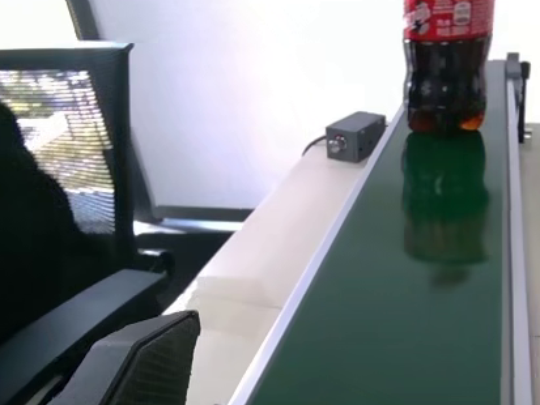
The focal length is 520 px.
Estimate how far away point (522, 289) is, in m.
0.208
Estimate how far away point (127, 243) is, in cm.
76.5
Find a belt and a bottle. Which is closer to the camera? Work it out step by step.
Belt: at (432, 392), depth ≈ 16.5 cm
Bottle: at (445, 43), depth ≈ 34.2 cm
Comparison: 16.5 < 34.2
Closer: belt
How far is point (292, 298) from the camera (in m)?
0.218
